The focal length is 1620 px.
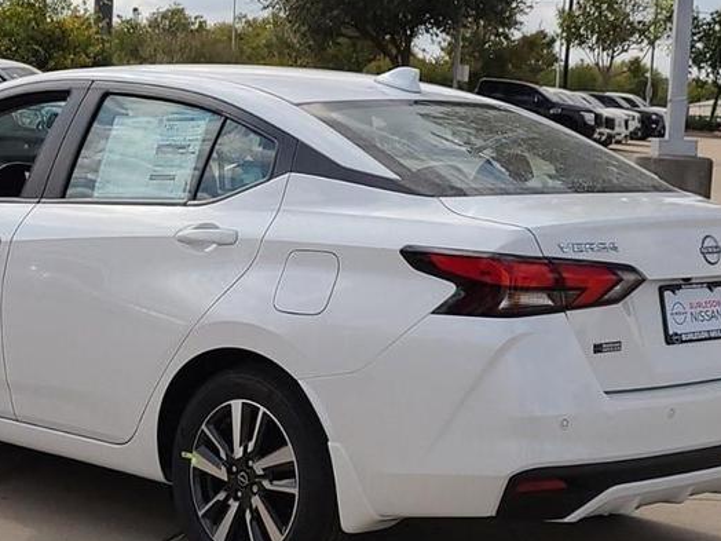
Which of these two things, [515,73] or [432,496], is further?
[515,73]

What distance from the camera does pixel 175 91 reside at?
5.44 meters

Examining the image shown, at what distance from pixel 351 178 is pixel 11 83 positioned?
5.62 ft

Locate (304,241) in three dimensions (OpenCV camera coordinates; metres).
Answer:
(-0.16, -0.08, 4.77)

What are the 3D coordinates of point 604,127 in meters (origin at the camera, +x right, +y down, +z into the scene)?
(7.04, -4.12, 47.00)

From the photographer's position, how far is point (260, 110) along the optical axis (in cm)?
519

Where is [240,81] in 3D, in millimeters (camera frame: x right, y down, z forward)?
(-403, -630, 5428)

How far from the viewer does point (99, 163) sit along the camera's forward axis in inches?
219

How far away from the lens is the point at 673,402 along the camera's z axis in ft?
15.1

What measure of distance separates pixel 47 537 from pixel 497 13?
4381cm

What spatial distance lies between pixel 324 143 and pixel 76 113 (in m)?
1.10

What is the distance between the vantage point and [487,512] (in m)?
4.45

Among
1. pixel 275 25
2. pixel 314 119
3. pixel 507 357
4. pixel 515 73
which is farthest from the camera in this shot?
pixel 515 73

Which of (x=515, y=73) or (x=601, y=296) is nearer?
(x=601, y=296)

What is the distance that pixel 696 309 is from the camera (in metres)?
4.76

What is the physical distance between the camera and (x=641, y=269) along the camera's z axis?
4572 millimetres

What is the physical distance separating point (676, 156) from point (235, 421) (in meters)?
9.04

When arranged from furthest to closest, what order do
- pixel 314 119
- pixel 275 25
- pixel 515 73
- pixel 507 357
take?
pixel 515 73, pixel 275 25, pixel 314 119, pixel 507 357

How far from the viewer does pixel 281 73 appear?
224 inches

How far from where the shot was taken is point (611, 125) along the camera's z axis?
48239mm

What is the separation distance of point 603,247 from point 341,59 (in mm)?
44285

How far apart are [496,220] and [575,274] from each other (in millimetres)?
271
